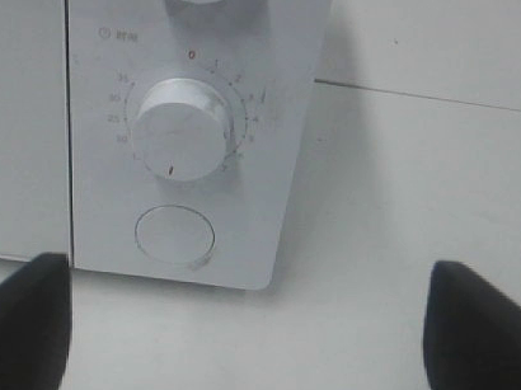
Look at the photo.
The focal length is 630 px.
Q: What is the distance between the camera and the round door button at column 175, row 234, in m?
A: 0.280 m
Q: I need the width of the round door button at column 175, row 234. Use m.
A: 0.034 m
